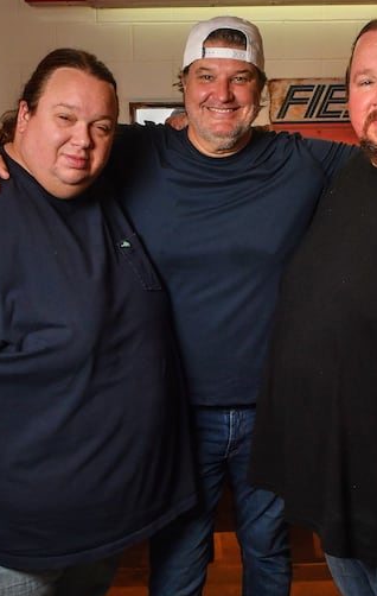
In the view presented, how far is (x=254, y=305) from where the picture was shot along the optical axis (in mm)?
1863

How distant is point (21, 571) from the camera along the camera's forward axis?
63.9 inches

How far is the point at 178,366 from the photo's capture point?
1.80 metres

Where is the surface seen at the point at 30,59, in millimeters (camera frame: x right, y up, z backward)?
(-775, 1168, -4209)

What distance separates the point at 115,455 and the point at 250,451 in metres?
0.36

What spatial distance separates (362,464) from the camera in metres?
1.49

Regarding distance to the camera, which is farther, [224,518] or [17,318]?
[224,518]

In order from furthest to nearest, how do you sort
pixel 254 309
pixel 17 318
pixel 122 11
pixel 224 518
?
1. pixel 122 11
2. pixel 224 518
3. pixel 254 309
4. pixel 17 318

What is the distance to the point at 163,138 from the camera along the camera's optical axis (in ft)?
6.54

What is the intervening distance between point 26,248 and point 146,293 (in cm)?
28

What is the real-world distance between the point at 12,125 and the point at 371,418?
953mm

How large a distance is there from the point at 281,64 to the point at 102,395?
9.85 feet

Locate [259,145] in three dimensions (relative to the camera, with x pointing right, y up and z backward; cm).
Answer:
(17, 36, -198)

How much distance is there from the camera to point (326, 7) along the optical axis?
4118mm

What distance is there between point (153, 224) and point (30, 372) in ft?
1.63

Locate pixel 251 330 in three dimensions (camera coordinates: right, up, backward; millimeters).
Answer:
(142, -73, -1869)

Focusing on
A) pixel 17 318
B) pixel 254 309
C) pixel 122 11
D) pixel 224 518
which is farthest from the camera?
pixel 122 11

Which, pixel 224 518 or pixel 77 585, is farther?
pixel 224 518

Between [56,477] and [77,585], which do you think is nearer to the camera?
[56,477]

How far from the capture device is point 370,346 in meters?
1.46

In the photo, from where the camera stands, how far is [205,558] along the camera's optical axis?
193cm

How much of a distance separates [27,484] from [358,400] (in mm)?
625

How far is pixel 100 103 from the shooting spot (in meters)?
1.61
